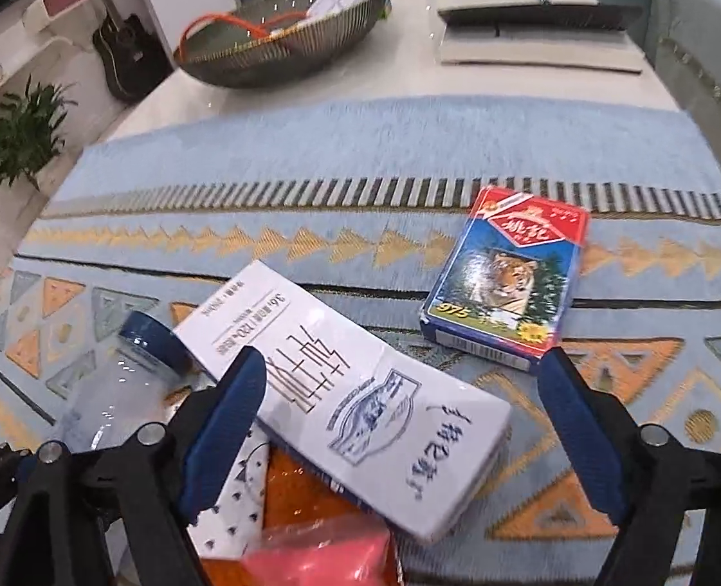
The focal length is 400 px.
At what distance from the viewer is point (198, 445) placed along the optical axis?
0.248 feet

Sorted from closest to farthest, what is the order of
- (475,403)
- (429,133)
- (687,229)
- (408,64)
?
(475,403), (687,229), (429,133), (408,64)

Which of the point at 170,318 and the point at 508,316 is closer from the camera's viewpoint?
the point at 508,316

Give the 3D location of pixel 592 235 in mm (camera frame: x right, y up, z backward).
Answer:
(124, 29, -185)

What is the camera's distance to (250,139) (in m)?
0.32

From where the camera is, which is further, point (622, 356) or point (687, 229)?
point (687, 229)

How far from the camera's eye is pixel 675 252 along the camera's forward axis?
0.534 ft

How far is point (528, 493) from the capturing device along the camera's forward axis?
12.9 centimetres

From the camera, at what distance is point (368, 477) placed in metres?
0.11

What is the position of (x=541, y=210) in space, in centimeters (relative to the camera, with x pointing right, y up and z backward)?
(9.0, 4.0, -17.9)

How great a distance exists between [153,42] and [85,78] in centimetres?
42.4

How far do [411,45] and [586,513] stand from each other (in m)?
0.44

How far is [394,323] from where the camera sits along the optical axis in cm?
18.7

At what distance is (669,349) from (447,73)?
0.981ft

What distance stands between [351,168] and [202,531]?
23.1cm

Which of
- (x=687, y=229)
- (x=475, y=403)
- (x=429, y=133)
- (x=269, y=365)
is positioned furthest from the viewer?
(x=429, y=133)

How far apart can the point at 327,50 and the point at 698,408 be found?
0.40 metres

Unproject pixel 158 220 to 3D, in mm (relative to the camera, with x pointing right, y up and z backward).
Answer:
(-165, 54, -287)

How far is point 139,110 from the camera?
47.6 centimetres

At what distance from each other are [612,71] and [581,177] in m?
0.18

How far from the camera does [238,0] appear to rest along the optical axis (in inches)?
64.13

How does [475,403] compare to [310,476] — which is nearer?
[475,403]

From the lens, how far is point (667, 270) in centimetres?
16.0
